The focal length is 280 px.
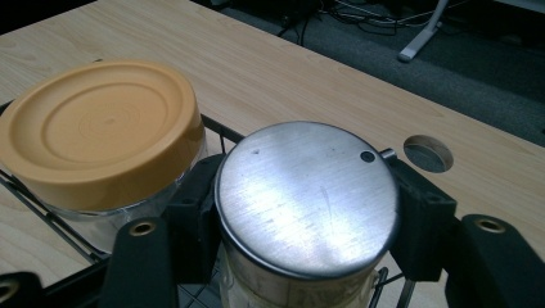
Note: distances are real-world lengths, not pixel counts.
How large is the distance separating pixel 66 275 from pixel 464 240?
0.812 ft

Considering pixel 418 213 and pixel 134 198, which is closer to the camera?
pixel 418 213

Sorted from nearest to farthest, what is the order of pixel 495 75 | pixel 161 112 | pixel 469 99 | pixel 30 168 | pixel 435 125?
pixel 30 168 < pixel 161 112 < pixel 435 125 < pixel 469 99 < pixel 495 75

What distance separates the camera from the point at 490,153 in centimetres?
29.3

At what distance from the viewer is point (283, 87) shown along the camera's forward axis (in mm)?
344

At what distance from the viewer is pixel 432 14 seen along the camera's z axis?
1678 mm

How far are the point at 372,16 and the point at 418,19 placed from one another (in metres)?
0.284

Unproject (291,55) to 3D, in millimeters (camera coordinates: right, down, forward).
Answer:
(27, -136, 388)

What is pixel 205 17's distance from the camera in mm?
445

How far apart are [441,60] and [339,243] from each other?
1.772 m

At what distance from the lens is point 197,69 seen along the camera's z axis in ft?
1.180

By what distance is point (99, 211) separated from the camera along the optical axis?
0.361 ft

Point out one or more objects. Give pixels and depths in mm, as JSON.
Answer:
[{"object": "orange lid", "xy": [97, 128], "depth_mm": 122}, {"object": "silver metal lid", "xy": [306, 186], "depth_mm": 69}]

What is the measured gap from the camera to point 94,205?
0.107 m

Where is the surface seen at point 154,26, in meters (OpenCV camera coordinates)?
(-0.178, -0.194, 0.421)

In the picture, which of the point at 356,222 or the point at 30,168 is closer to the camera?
the point at 356,222

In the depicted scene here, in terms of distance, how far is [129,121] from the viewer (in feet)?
0.412
